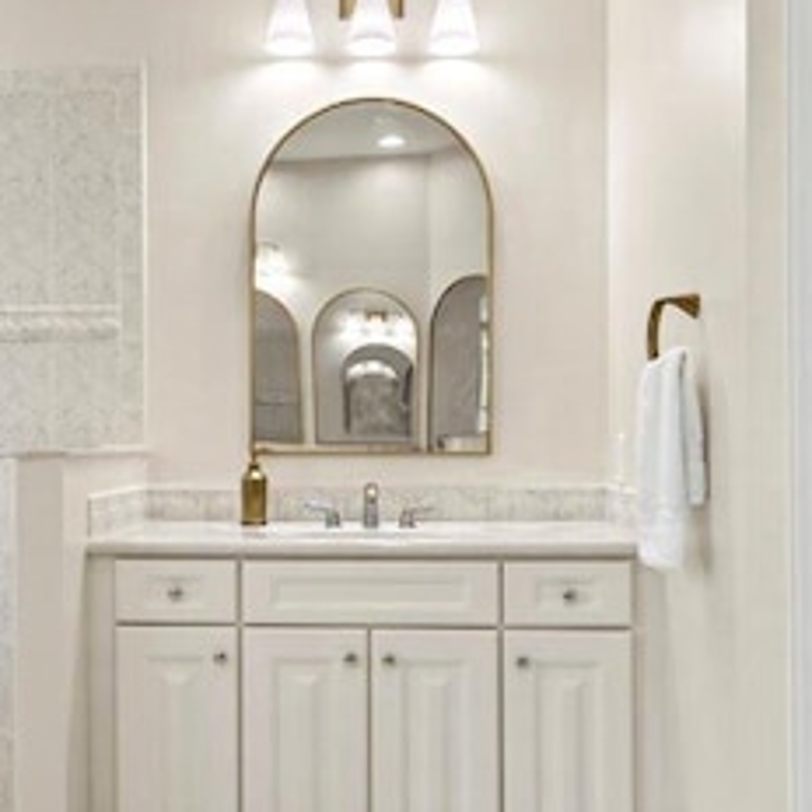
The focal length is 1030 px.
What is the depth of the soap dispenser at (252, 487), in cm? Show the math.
Opposite edges: (254, 447), (254, 527)
True size ≈ 21.3 cm
Size in the image = 527 - 447 = 80 px
Depth = focal length × true size / size in the image = 1030 × 21.3 / 80 = 274.2 cm
